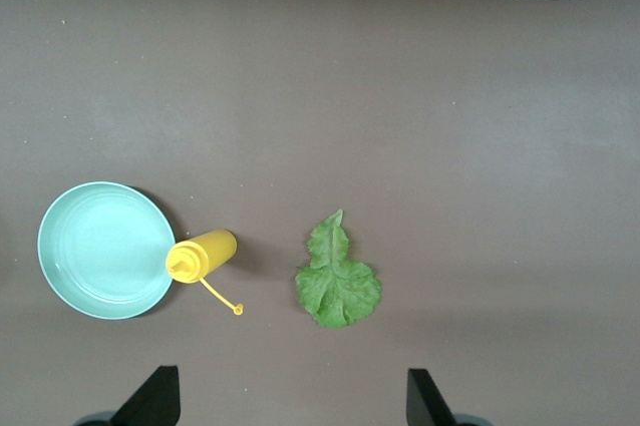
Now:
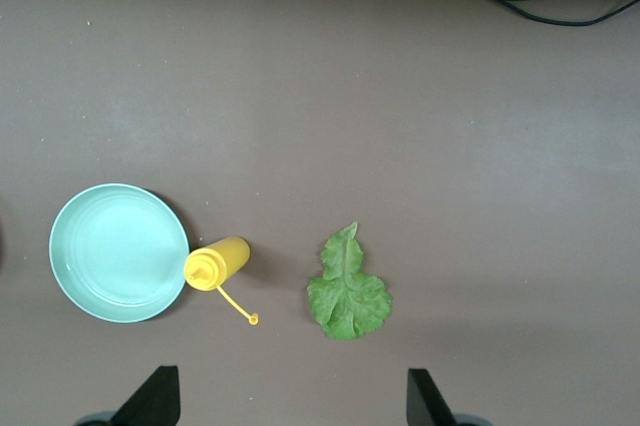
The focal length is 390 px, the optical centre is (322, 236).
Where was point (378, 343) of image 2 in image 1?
[369, 330]
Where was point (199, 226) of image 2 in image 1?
[185, 220]
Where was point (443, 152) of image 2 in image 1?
[426, 135]
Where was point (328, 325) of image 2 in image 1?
[318, 313]
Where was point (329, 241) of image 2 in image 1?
[315, 229]
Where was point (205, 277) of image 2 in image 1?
[186, 269]
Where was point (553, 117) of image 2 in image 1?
[536, 94]
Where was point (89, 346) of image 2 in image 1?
[84, 344]
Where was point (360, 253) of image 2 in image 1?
[346, 240]
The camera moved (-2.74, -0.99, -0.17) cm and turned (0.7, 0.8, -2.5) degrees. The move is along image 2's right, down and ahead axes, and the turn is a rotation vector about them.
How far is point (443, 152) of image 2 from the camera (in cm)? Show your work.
In image 1: (426, 135)
Lens distortion: small
Corrected for the turn = (426, 135) rotated by (-0.7, -0.8, 2.5) degrees = (424, 145)
Shift in x = 424 - 443 = -19 px
Pixels from centre = 424 - 322 = 102 px
Depth = (focal length · move right - pixels from centre · move ahead) / shift = (390 · (-2.74) - 102 · (-0.17)) / (-19) = (-1068.6 - (-17.34)) / (-19) = -1051.26 / (-19) = 55.3 cm
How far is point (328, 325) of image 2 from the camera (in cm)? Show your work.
In image 1: (318, 313)
Lens distortion: small
Corrected for the turn = (318, 313) rotated by (-0.7, -0.8, 2.5) degrees = (309, 318)
Shift in x = 309 - 328 = -19 px
Pixels from centre = 309 - 322 = -13 px
Depth = (focal length · move right - pixels from centre · move ahead) / shift = (390 · (-2.74) - (-13) · (-0.17)) / (-19) = (-1068.6 - 2.21) / (-19) = -1070.81 / (-19) = 56.4 cm
